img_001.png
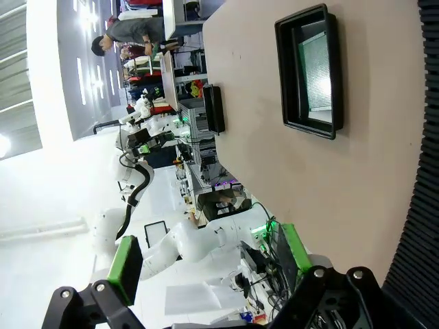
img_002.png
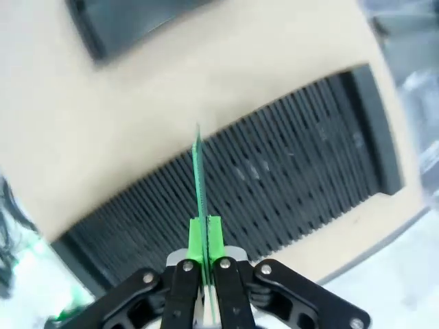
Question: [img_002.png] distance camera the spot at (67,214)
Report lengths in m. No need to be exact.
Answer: 0.33 m

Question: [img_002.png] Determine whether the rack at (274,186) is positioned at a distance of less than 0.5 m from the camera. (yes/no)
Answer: Yes

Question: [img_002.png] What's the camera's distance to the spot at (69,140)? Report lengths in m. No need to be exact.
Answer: 0.29 m

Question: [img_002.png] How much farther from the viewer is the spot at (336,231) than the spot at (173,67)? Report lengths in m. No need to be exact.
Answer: 0.07 m

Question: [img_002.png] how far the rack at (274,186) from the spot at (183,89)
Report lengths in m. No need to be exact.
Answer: 0.16 m

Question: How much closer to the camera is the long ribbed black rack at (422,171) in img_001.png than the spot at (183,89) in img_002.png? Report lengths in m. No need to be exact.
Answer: 0.09 m

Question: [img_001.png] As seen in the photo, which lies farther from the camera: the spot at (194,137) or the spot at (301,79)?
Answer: The spot at (194,137)

